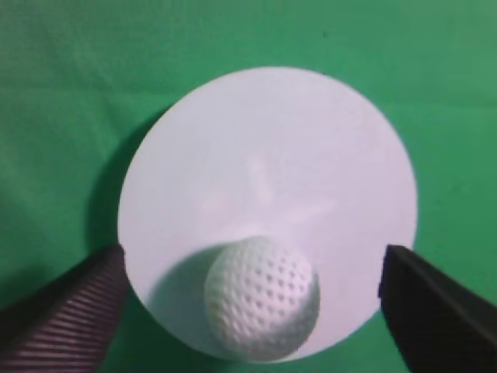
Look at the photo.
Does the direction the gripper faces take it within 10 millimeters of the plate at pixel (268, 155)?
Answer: no
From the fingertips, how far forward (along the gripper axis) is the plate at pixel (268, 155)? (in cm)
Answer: ~4.5 centimeters
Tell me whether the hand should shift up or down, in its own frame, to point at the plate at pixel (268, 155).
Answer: up
